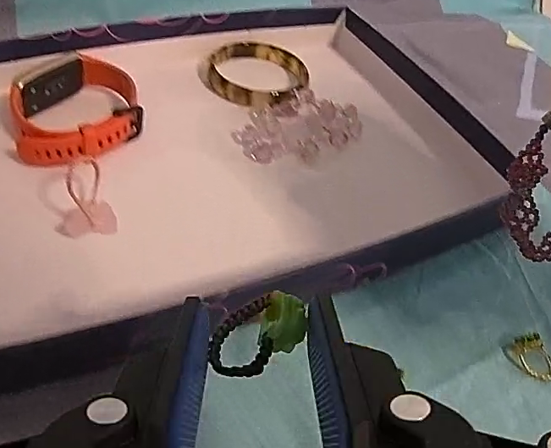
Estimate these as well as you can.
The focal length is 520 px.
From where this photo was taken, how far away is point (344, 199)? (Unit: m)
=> The camera is 0.25 meters from point (344, 199).
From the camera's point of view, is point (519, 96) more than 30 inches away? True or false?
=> false
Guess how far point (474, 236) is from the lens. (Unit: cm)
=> 24 centimeters, roughly.
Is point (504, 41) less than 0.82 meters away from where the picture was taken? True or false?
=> true
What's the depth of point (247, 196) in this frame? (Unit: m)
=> Looks like 0.24 meters.
